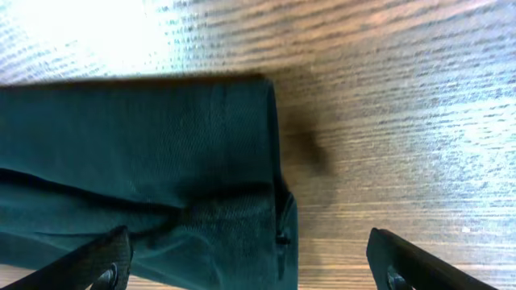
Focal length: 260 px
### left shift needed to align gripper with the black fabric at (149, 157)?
yep

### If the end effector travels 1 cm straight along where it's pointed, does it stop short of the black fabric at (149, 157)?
yep

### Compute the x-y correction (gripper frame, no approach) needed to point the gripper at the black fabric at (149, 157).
4.4 cm left, then 2.1 cm up

